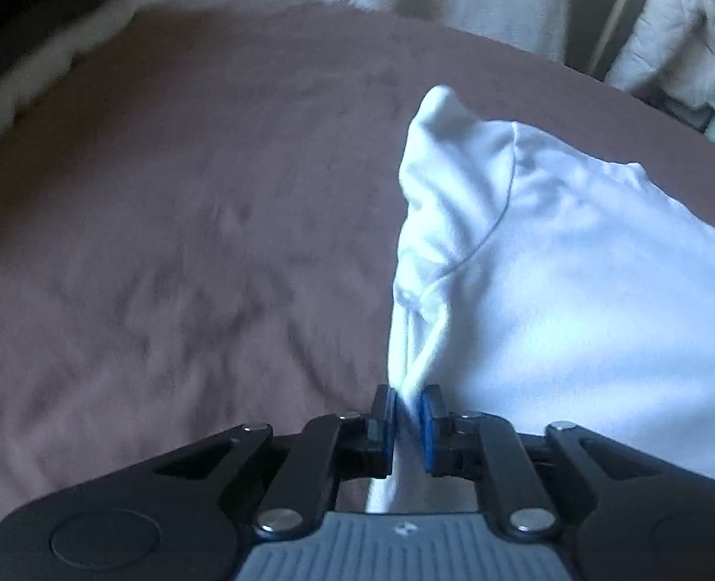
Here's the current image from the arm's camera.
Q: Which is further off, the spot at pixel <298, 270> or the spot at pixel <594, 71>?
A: The spot at pixel <594, 71>
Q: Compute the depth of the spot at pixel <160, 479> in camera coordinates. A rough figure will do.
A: 7 cm
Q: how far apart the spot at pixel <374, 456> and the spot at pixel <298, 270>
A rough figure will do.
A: 16 cm
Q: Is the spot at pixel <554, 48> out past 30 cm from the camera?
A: Yep
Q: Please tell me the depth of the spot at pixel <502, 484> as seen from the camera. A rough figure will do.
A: 7 cm
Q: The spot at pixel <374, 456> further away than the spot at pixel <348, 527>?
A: Yep
